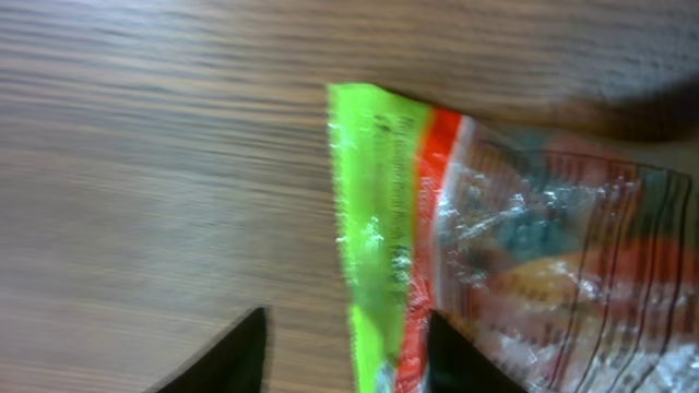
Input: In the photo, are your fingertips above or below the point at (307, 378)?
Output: Above.
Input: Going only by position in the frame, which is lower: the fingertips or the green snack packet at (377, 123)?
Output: The fingertips.
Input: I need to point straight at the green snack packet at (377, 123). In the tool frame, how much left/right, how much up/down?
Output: Right 0.8 centimetres; up 5.1 centimetres.
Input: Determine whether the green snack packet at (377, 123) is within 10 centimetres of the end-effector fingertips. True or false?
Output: True.
